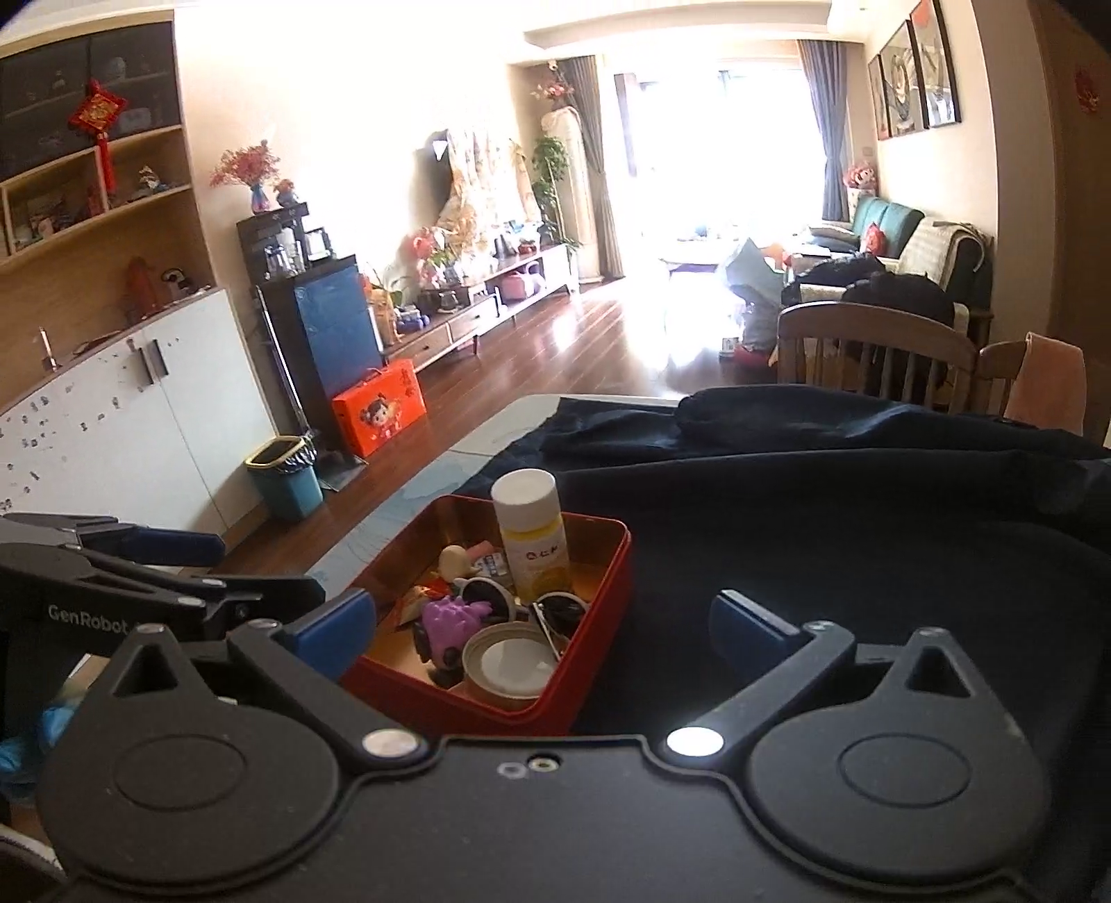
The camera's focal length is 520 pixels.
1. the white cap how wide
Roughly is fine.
4 cm
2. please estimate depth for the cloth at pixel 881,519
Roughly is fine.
40 cm
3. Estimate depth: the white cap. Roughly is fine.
34 cm
